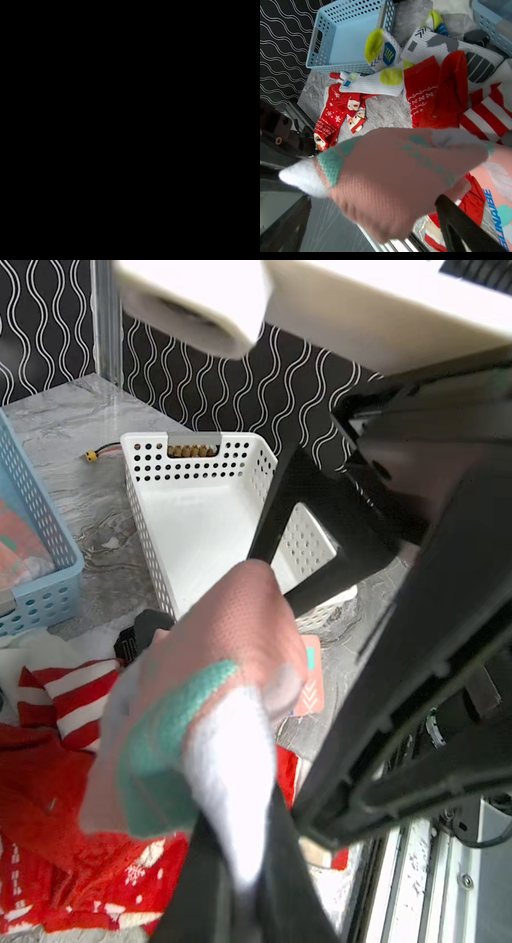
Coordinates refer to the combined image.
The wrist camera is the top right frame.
the pink lettered sock located at (506, 196) left-right offset - 194 millimeters right
fingertip plane to the pink lettered sock located at (506, 196) - 80 millimeters
